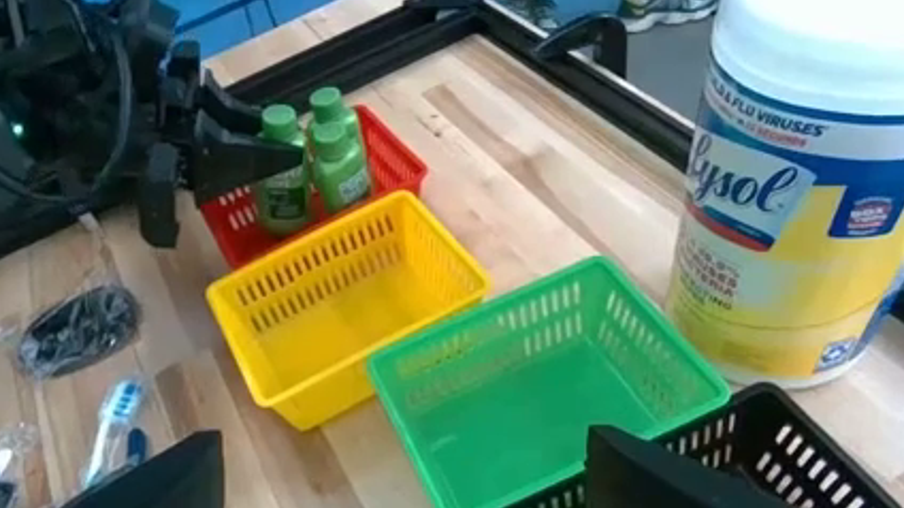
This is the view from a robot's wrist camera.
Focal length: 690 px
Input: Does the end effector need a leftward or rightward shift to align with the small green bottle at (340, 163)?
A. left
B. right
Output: A.
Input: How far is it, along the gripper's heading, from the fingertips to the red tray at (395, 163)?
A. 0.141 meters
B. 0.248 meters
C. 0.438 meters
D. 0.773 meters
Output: C.
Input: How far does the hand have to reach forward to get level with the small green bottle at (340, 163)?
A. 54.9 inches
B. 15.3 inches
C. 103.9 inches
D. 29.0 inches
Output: B.
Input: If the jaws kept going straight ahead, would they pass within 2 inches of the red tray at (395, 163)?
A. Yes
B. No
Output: A.
